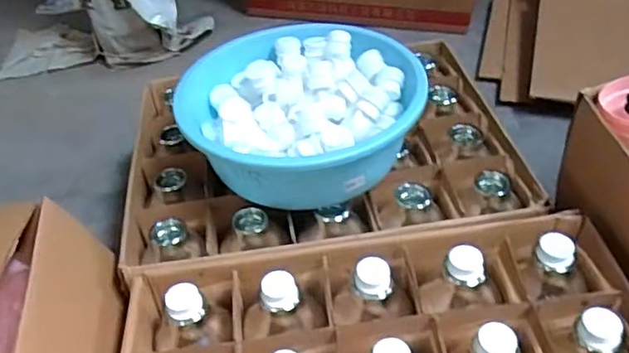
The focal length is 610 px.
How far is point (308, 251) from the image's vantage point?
0.830 m

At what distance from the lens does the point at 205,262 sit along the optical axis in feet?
2.730

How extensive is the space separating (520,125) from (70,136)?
42.89 inches

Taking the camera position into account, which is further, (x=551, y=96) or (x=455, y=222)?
(x=551, y=96)

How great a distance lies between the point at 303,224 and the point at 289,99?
0.647 feet

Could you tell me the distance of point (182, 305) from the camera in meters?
0.755

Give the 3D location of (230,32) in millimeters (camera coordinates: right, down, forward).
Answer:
(-257, -439, 1847)

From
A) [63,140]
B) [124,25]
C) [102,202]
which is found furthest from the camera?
[124,25]

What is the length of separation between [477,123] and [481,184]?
0.196 meters

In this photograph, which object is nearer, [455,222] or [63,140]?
[455,222]

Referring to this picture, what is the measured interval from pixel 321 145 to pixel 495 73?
857 mm

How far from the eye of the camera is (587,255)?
0.810 metres

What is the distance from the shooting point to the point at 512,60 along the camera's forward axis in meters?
1.582

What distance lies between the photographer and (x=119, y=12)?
5.378 feet

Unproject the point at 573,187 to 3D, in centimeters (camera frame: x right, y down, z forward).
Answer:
(39.4, 1.7, 91.9)

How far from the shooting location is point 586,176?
881mm

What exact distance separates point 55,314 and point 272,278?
0.858ft

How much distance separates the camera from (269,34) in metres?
1.007

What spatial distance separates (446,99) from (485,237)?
342 mm

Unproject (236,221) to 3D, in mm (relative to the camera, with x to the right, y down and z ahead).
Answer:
(-113, 65, 872)

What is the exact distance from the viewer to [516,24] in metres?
1.723

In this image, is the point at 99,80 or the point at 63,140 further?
the point at 99,80

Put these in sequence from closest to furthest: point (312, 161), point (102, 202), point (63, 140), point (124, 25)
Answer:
point (312, 161) < point (102, 202) < point (63, 140) < point (124, 25)
